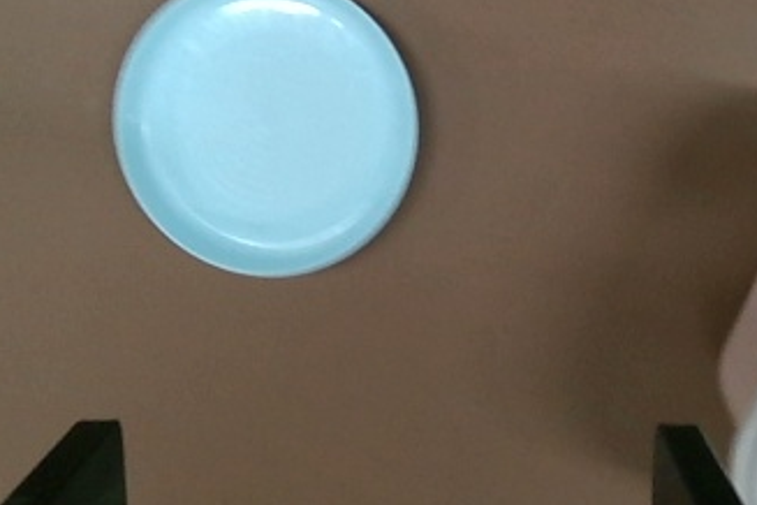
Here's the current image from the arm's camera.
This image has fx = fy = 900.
Q: Vertical offset of the light blue plate @ column 265, row 103 w.r.t. gripper axis, gripper frame. Use metres. Return JSON. Use signs: + is up.
A: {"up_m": 0.047}
Q: Lateral offset, tool tip to the light blue plate @ column 265, row 103? Use metres. Return JSON. Positive means right.
A: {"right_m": -0.102}
Q: How far in the gripper's pointing direction does the light blue plate @ column 265, row 103 lie beyond the fingertips? Use metres. Return JSON.
A: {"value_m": 0.397}
